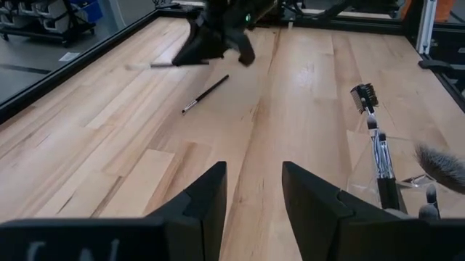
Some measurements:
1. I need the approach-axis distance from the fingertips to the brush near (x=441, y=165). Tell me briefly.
Around 28 mm to go.
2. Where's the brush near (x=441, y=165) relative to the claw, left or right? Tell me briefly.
Right, judging by the image.
